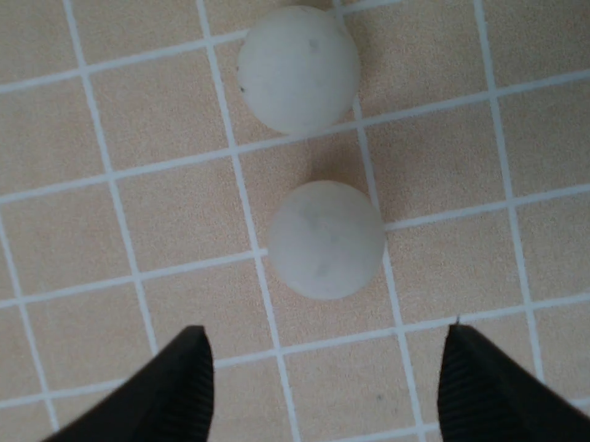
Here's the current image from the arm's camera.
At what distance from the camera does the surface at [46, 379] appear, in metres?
0.223 metres
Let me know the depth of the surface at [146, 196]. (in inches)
8.3 inches
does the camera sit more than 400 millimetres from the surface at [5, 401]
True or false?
False
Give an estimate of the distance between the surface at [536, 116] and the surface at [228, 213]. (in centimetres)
11.6 centimetres
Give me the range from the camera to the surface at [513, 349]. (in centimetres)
20.4 centimetres
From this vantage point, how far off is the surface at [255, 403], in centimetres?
21.6 centimetres
